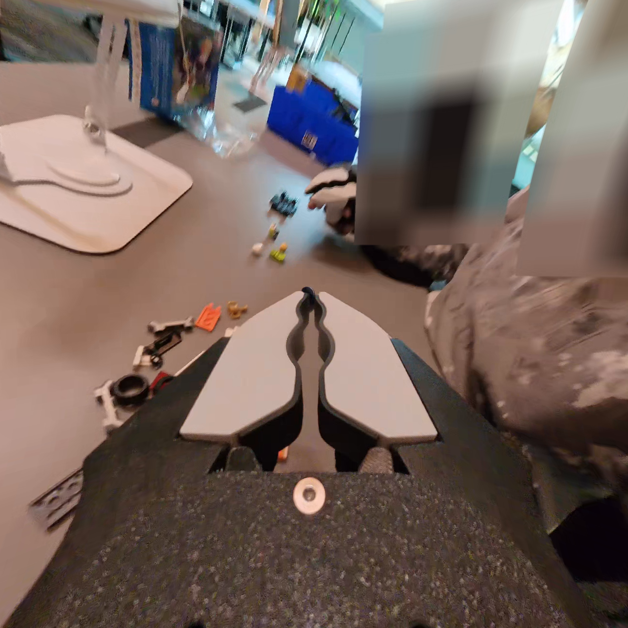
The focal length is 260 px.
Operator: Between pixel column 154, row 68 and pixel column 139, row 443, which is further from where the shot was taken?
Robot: pixel column 154, row 68
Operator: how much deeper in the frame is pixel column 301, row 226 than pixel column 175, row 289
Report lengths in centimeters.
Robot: It's 22.1 centimetres farther away.
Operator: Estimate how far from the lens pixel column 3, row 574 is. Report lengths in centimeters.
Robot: Estimated at 11.9 centimetres.
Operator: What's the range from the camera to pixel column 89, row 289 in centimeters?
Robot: Maybe 22.0 centimetres.
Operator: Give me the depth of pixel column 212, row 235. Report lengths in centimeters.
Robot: 34.3 centimetres.
